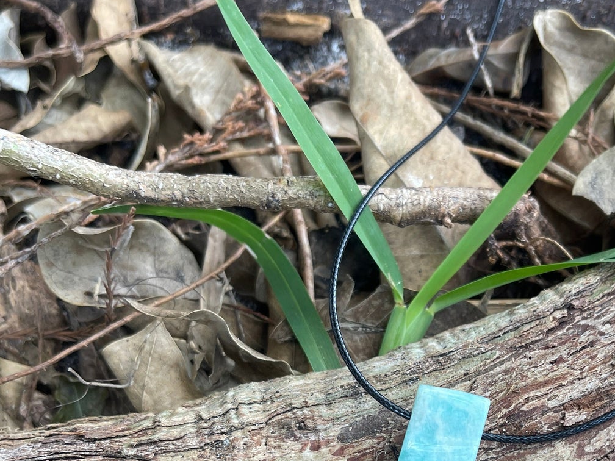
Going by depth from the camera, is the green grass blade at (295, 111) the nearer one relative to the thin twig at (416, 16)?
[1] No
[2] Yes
[2]

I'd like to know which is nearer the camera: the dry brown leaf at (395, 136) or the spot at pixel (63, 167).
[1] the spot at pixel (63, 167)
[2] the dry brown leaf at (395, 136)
[1]

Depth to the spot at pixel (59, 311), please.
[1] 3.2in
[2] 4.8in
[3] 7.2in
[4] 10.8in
[4]

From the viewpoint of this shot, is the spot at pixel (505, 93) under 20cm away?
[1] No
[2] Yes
[1]

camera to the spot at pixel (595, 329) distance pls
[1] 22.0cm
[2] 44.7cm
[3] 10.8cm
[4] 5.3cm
[1]

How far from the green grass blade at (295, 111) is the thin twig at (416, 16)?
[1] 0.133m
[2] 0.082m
[2]

